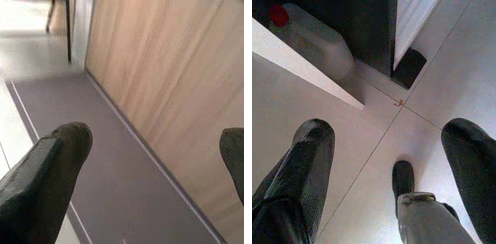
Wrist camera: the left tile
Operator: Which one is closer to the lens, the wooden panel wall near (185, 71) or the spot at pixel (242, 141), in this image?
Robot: The spot at pixel (242, 141).
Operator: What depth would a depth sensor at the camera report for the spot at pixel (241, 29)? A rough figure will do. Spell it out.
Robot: Fifty-six centimetres.
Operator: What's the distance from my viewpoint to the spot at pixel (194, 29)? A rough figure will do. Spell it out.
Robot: Sixty-seven centimetres.
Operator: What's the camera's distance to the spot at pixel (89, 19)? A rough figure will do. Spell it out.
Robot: One hundred twelve centimetres.
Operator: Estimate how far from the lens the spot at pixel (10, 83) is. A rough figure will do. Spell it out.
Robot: One hundred eight centimetres.
